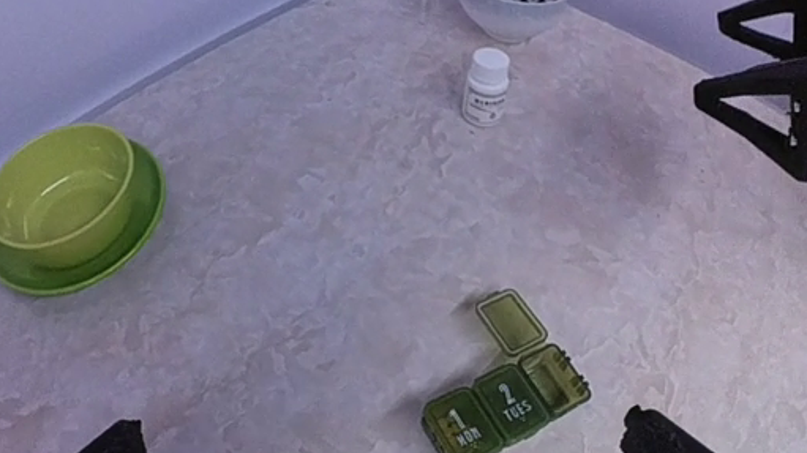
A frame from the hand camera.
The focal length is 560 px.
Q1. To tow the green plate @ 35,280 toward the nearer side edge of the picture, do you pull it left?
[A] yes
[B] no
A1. A

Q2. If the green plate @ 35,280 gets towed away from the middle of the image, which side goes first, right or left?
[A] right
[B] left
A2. B

